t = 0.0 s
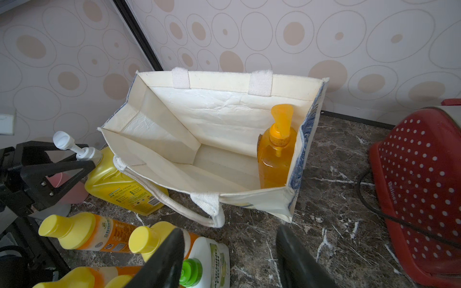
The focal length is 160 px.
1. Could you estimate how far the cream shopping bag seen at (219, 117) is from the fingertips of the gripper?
about 29.1 centimetres
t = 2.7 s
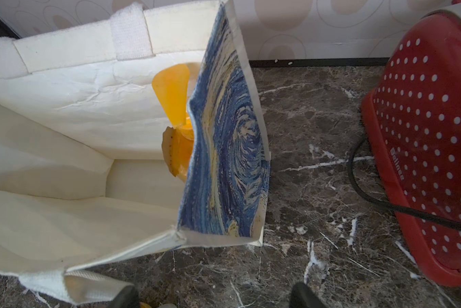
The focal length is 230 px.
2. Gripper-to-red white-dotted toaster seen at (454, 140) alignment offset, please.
22.3 centimetres to the right, then 1.3 centimetres up
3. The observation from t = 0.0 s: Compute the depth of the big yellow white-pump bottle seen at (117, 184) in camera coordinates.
about 33.3 centimetres
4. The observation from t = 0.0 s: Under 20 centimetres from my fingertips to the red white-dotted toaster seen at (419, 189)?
no
